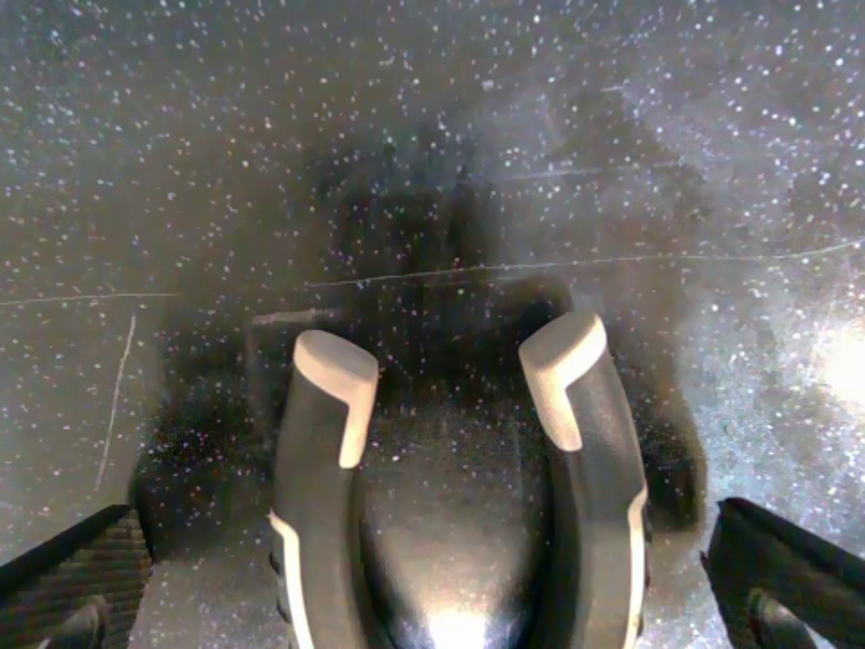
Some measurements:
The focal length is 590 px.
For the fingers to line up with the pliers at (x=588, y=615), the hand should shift 2.8 centimetres right.
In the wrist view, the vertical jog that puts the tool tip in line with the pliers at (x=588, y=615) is 0.5 centimetres down.
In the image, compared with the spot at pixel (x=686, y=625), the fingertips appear higher.
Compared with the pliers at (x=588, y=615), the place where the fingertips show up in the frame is higher.
